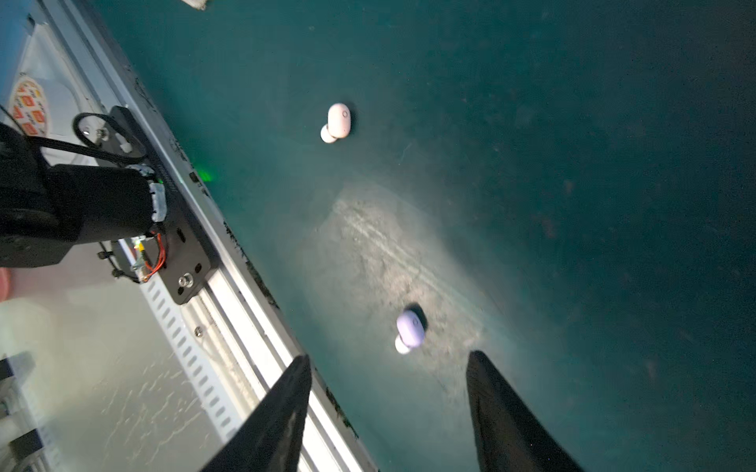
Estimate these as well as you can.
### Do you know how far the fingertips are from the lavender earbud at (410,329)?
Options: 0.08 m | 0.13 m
0.08 m

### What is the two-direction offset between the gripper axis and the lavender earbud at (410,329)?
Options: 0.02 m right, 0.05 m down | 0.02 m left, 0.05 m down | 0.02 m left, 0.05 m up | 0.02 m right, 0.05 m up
0.02 m right, 0.05 m down

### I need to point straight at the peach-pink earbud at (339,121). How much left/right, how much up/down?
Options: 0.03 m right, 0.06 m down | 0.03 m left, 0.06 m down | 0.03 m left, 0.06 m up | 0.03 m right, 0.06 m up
0.03 m left, 0.06 m up

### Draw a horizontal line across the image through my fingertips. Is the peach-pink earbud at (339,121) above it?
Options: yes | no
yes

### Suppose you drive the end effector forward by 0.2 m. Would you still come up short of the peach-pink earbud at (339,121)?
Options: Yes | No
No

